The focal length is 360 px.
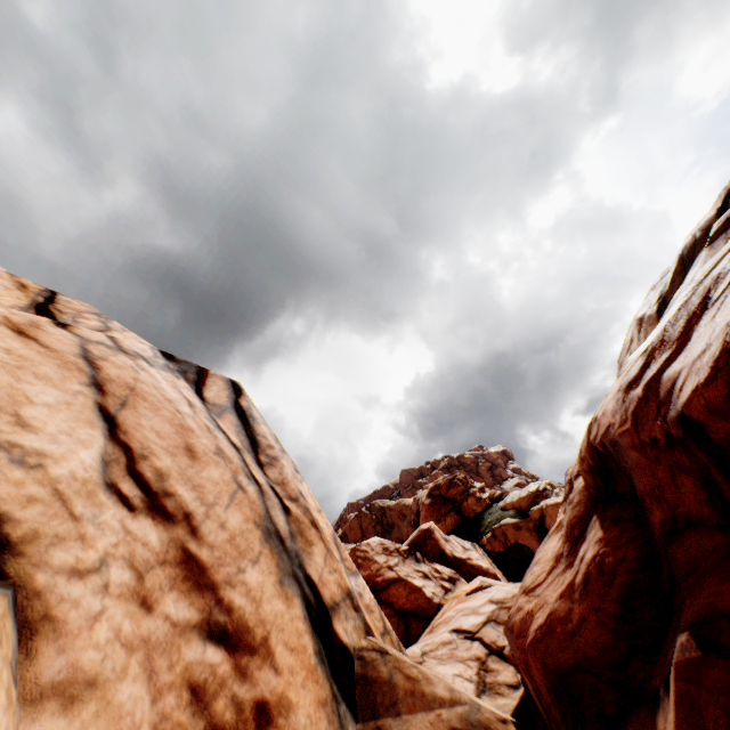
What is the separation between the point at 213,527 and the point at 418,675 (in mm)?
5895

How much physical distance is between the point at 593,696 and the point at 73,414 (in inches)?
392

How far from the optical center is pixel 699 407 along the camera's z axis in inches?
182

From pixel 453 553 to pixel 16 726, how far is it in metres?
27.4

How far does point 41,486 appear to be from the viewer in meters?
4.46

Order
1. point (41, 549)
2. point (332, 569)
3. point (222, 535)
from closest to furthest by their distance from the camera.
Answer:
point (41, 549)
point (222, 535)
point (332, 569)

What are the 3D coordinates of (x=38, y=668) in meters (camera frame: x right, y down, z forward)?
(-3.11, 2.89, 3.47)

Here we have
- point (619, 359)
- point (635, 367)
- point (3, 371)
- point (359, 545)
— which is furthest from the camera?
point (359, 545)

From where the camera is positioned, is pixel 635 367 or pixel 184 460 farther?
pixel 184 460

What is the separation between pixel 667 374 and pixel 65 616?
27.6 feet

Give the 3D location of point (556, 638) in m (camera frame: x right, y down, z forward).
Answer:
(3.88, 5.55, 7.42)

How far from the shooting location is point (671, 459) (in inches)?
215

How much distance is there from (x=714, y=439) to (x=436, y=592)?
20798mm

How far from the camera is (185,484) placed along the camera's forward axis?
7.19 meters

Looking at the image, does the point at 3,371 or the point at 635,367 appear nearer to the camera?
the point at 3,371

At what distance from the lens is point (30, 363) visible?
17.7 feet

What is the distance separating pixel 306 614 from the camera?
816 centimetres

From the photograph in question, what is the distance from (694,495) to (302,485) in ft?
34.5

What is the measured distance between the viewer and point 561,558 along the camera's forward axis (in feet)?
29.8

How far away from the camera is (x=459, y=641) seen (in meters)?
13.2

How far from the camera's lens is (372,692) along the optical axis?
26.5 ft

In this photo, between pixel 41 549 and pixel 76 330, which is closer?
pixel 41 549

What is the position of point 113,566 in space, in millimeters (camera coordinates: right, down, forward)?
(-3340, 2674, 4848)
